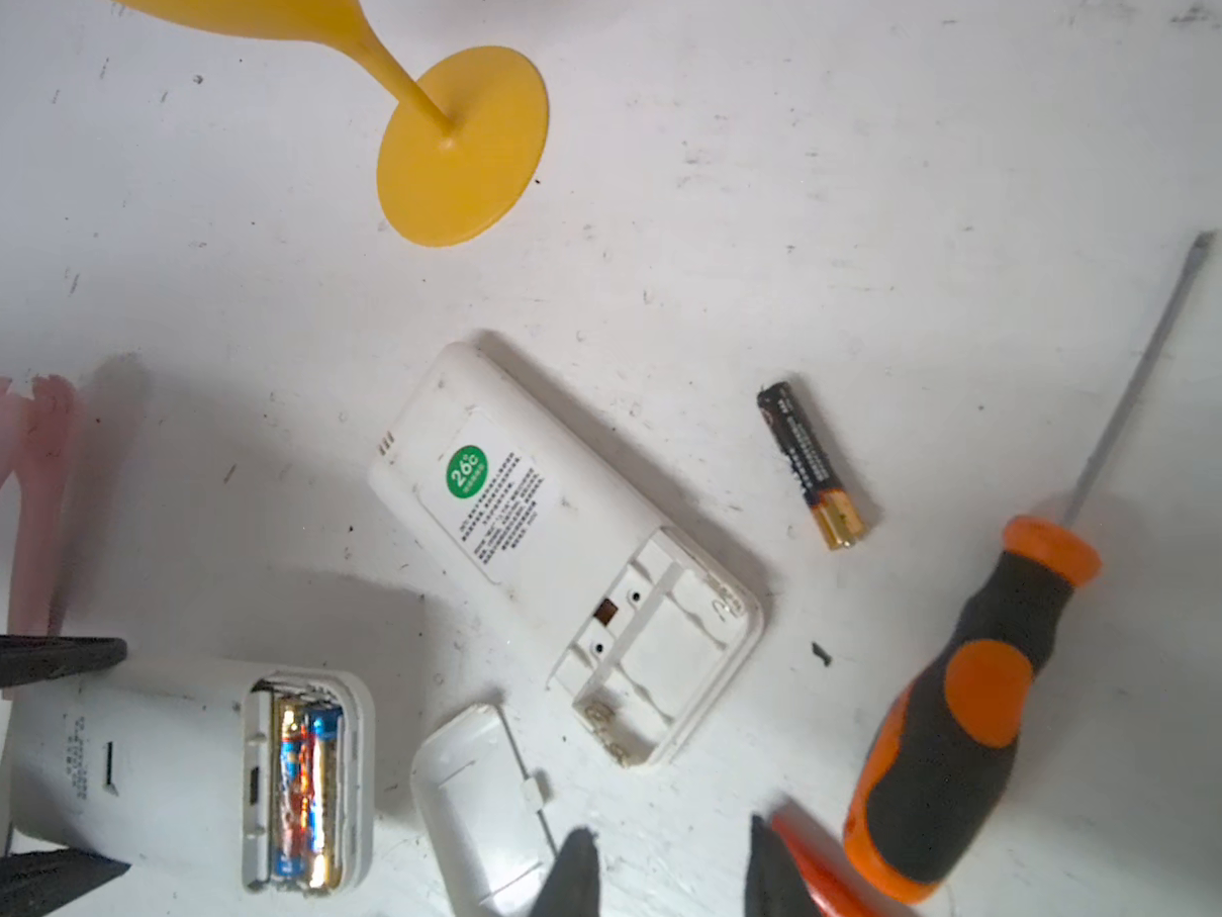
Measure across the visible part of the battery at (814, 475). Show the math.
Physical size ≈ 4.3 cm
Edge pixels: (768, 387), (851, 545)
Size in pixels = √((851 - 768)² + (545 - 387)²) = 178 px
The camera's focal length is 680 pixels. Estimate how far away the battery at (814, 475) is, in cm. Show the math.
Depth = focal length × physical size / size in pixels = 680 × 4.3 / 178 = 16.4 cm
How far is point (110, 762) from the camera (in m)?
0.20
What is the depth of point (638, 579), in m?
0.17
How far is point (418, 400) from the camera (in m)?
0.21
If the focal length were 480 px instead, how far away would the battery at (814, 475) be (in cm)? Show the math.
Depth = focal length × physical size / size in pixels = 480 × 4.3 / 178 = 11.6 cm
